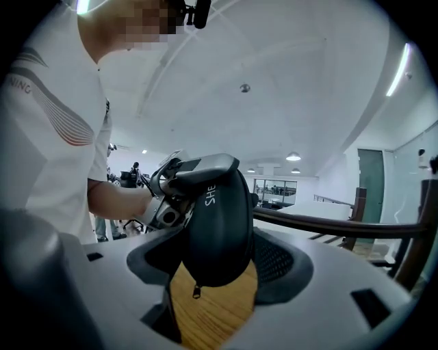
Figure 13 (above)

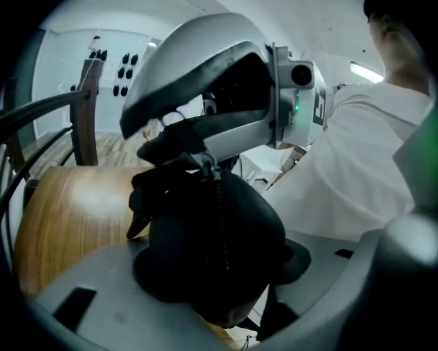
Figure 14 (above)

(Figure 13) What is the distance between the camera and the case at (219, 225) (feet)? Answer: Approx. 0.3 feet
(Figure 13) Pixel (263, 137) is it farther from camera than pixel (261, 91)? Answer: Yes
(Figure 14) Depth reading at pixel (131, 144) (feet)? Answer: Approx. 6.0 feet
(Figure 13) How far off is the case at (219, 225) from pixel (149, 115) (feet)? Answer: Approx. 14.8 feet
